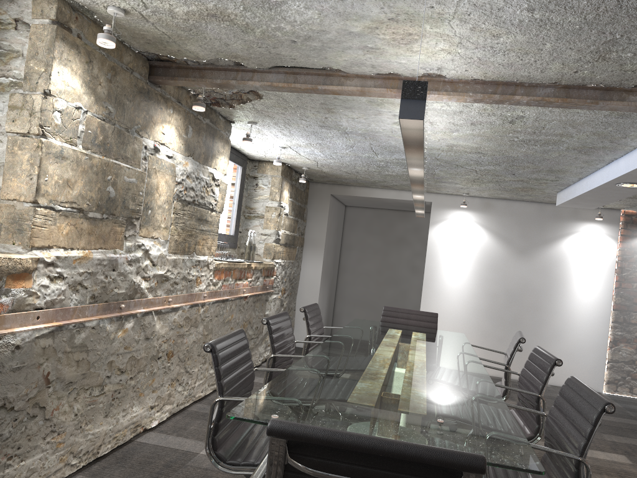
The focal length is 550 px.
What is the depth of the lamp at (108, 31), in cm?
233.2
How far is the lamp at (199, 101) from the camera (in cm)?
328.3
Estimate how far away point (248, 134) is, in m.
4.135
